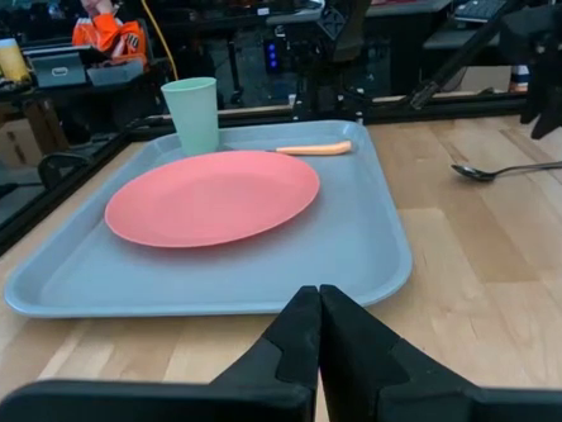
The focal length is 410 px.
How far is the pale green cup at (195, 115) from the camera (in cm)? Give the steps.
Real size ≈ 6.8 cm
Edge pixels: (171, 117), (217, 115)
Size in the image = sqrt((217 - 171)^2 + (117 - 115)^2) = 46 px
Distance from the camera = focal length * real size / size in the image = 410 * 6.8 / 46 = 60.6 cm
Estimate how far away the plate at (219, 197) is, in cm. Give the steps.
Real size ≈ 23.9 cm
Edge pixels: (105, 219), (318, 179)
Size in the image = sqrt((318 - 105)^2 + (219 - 179)^2) = 217 px
Distance from the camera = focal length * real size / size in the image = 410 * 23.9 / 217 = 45.2 cm
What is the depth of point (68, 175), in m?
0.599
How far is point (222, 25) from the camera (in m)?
3.032
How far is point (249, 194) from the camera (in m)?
0.499
